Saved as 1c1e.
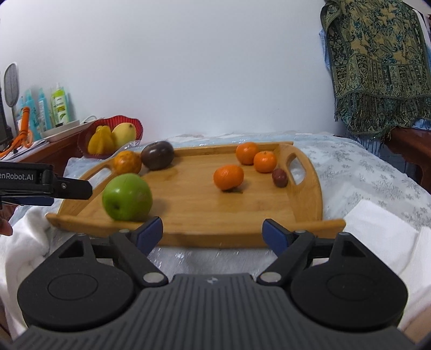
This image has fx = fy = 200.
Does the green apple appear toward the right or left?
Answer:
left
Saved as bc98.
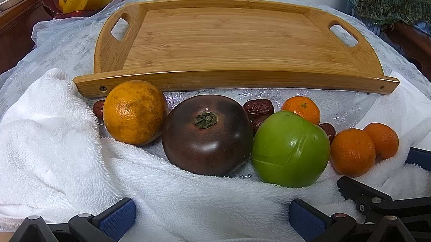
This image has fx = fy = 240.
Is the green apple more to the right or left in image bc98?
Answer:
right
